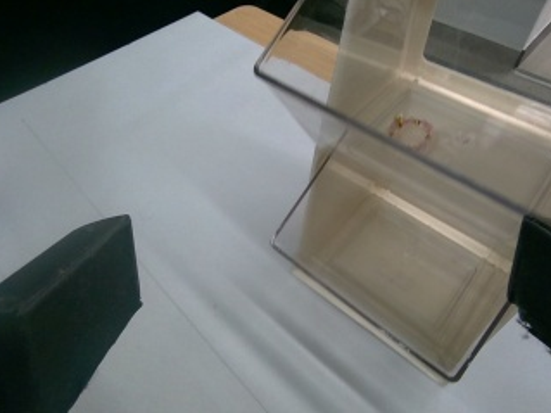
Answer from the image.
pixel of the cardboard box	not in this picture
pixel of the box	(x=405, y=213)
